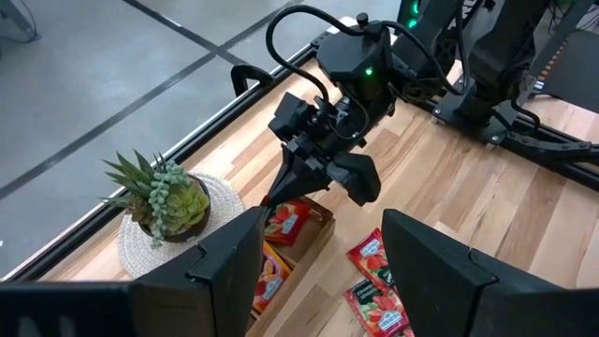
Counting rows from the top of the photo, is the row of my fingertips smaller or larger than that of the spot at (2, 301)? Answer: The row number is smaller for the fingertips.
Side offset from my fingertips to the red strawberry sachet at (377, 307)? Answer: 3.5 inches to the right, approximately.
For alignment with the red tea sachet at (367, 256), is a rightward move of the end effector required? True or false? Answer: true
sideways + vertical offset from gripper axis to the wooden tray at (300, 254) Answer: Aligning the claw with the wooden tray at (300, 254) in the gripper's own frame takes 0.5 inches to the left and 7.5 inches down.
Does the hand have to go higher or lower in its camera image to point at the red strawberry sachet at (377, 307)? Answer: The answer is down.
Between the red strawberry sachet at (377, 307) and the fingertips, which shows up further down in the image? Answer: The red strawberry sachet at (377, 307) is further down in the image.
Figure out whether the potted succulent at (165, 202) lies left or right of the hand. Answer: Confirmed: left.
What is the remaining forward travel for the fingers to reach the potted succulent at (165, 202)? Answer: 10.2 inches.
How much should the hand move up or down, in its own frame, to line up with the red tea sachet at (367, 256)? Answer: The TCP, moving up or down in the gripper frame to center on the red tea sachet at (367, 256), needs to go 8.2 inches down.
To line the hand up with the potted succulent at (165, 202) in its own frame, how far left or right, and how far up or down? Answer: To center the potted succulent at (165, 202) on the tool axis, the gripper moves 7.4 inches to the left and 4.6 inches down.
